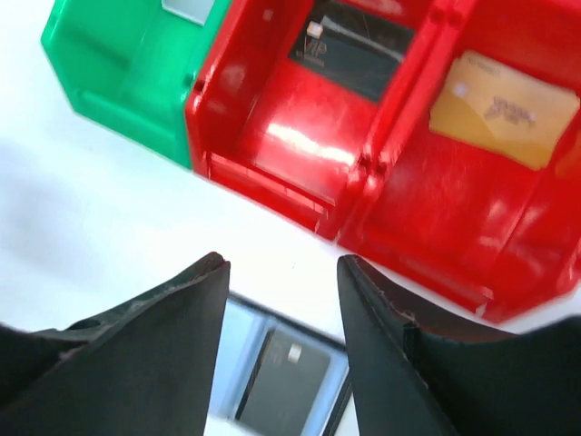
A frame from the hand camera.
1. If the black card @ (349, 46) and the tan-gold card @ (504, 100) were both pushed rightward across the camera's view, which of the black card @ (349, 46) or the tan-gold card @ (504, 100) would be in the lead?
the tan-gold card
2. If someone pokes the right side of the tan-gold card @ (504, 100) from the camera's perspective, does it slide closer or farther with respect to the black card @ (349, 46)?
closer
